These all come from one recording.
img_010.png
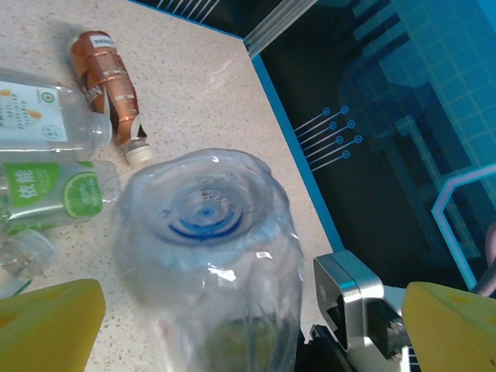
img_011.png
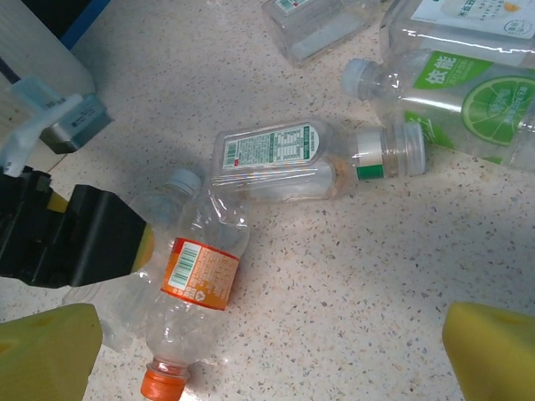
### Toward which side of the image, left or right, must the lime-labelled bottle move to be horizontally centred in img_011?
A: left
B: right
A

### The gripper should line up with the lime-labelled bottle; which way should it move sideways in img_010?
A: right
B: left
B

